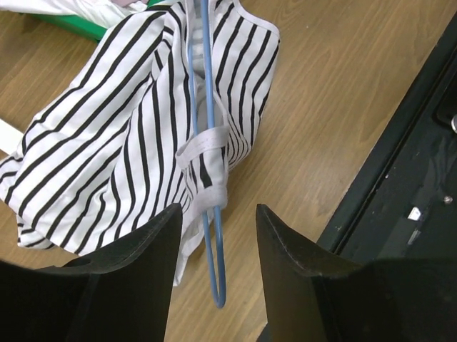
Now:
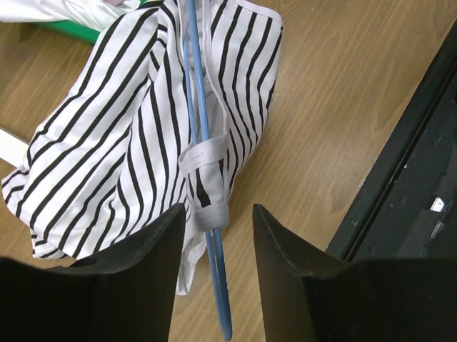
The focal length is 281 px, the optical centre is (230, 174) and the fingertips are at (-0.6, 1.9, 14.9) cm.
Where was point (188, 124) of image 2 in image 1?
[187, 121]
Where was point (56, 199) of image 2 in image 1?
[48, 187]
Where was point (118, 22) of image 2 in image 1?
[126, 21]
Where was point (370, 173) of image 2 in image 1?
[354, 181]
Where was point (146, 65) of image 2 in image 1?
[149, 64]
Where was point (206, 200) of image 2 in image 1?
[208, 181]
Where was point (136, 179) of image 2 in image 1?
[131, 172]
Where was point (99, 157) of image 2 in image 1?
[95, 149]
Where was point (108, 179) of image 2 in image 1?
[103, 171]
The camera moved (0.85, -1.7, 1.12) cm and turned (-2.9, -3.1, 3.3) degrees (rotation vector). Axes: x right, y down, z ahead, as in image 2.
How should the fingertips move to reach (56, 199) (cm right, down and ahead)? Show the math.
Match in image 1: (48, 187)
Lens distortion: small
With the camera's turn undone = (48, 187) rotated by (2.9, 3.1, -3.3) degrees = (70, 182)
Parallax in y = 182 - 199 = -17 px
Pixels from centre = 182 - 174 = 8 px
Depth = (focal length * move down - pixels from centre * move ahead) / parallax = (281 * (-1.7) - 8 * 1.12) / (-17) = (-477.7 - 8.96) / (-17) = -486.66 / (-17) = 28.6 cm
Right of the camera ≈ -18.0 cm
Down from the camera ≈ 2.6 cm
From the fingertips = (right, down, depth) - fingertips = (-18.0, 2.6, 28.6) - (-0.6, 1.9, 14.9) = (-17.4, 0.7, 13.7) cm
Between the fingers? no
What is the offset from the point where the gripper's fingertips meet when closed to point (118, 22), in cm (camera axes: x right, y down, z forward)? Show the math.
Match in image 1: (126, 21)
Lens distortion: small
With the camera's turn undone = (126, 21) rotated by (2.9, 3.1, -3.3) degrees = (131, 11)
Parallax in x = 131 - 118 = 13 px
Pixels from centre = 131 - 230 = -99 px
Depth = (focal length * move right - pixels from centre * move ahead) / parallax = (281 * 0.85 - (-99) * 1.12) / 13 = (238.85 - (-110.88)) / 13 = 349.73 / 13 = 26.9 cm
Right of the camera ≈ -10.8 cm
Down from the camera ≈ -14.8 cm
From the fingertips = (right, down, depth) - fingertips = (-10.8, -14.8, 26.9) - (-0.6, 1.9, 14.9) = (-10.2, -16.7, 12.0) cm
Between the fingers? no
